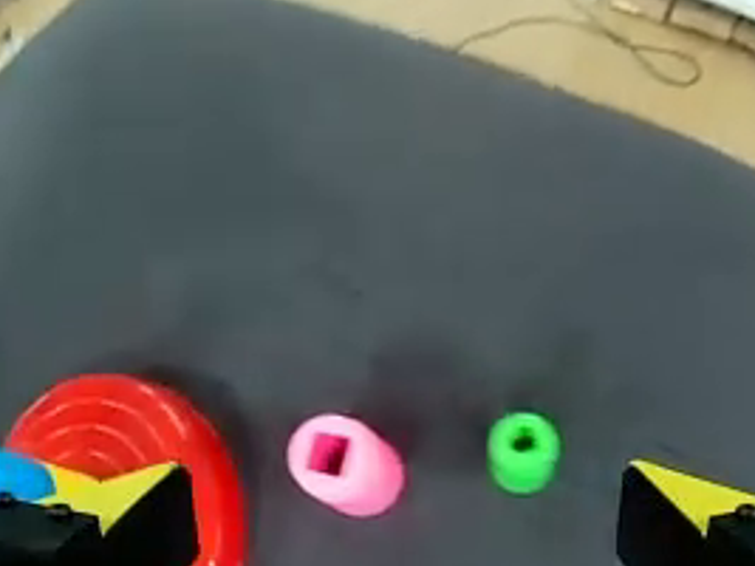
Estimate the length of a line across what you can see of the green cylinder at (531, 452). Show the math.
Real size ≈ 2.8 cm
Endpoints: (490, 452), (561, 452)
Size in the image = 561 - 490 = 71 px
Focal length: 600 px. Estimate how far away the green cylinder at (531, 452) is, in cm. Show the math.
Depth = focal length * real size / size in the image = 600 * 2.8 / 71 = 23.7 cm
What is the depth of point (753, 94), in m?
1.26
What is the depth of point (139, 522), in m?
0.08
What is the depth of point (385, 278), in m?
0.33
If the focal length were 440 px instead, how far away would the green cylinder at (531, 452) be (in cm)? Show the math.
Depth = focal length * real size / size in the image = 440 * 2.8 / 71 = 17.4 cm
